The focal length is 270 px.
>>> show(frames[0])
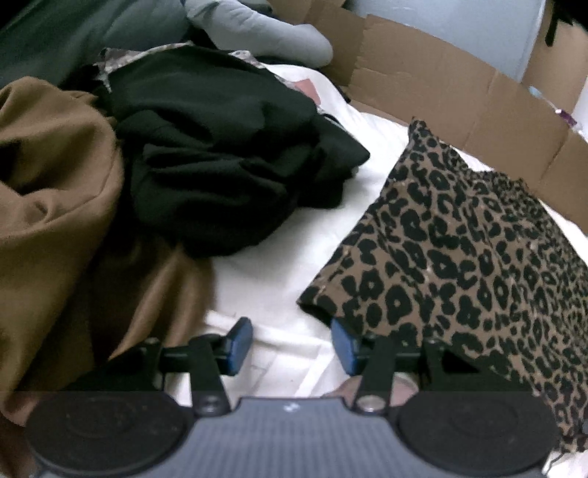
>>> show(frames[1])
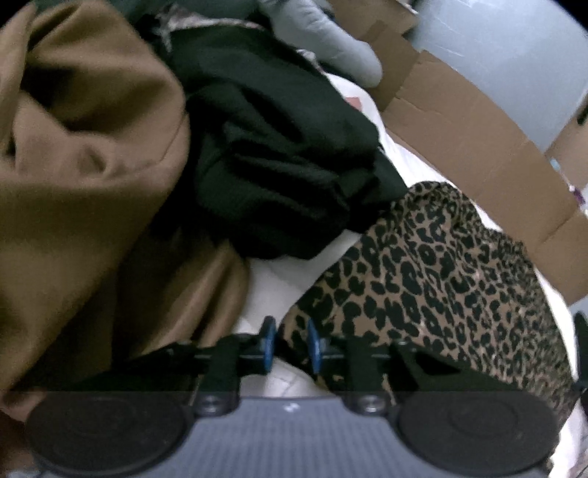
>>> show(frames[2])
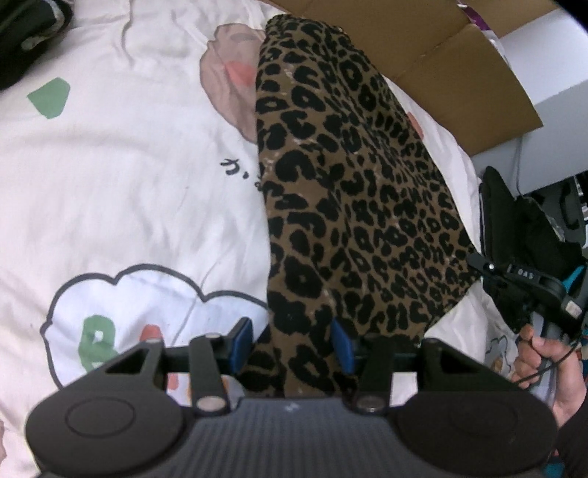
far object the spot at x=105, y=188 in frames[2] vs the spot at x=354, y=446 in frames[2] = spot at x=105, y=188 in frames[2]
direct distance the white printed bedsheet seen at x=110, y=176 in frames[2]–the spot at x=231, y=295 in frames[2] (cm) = 12
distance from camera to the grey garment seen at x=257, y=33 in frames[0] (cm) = 31
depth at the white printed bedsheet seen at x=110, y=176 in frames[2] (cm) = 15
